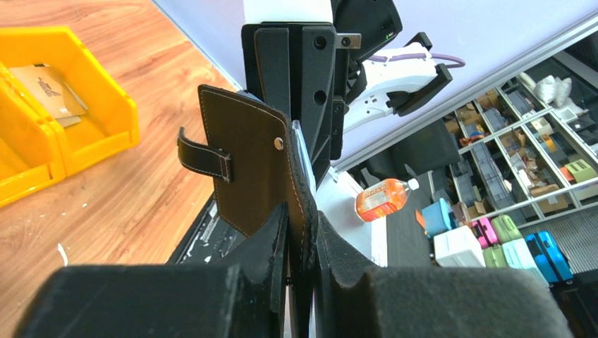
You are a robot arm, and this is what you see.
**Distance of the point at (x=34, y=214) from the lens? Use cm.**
Roughly 36.4 centimetres.

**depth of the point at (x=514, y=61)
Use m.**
About 0.714 metres.

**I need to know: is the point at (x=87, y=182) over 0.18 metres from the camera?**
yes

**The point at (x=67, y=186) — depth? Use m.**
That's 0.404 metres.

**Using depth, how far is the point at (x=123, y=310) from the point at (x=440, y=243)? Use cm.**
roughly 411.3 centimetres

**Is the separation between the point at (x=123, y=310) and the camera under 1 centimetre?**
no

